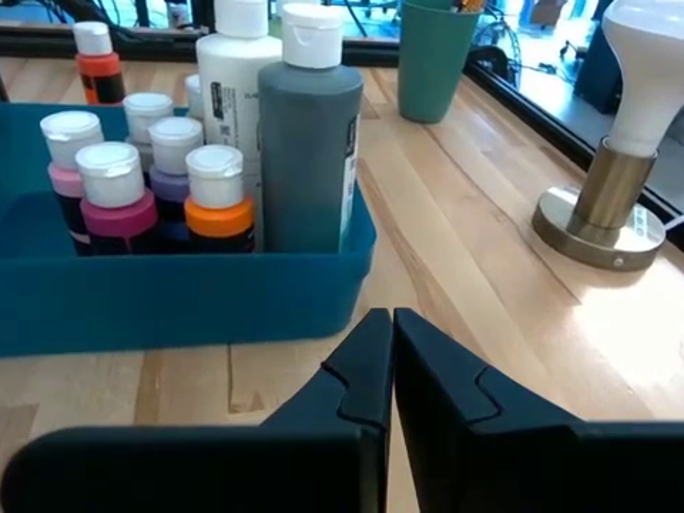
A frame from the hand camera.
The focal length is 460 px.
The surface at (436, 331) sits 4 in from the camera.
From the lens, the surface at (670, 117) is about 12 in away.
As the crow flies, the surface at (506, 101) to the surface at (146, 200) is 21 in.
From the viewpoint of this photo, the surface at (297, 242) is 10 in away.
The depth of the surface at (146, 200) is 9 in.
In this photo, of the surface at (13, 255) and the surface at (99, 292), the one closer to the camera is the surface at (99, 292).
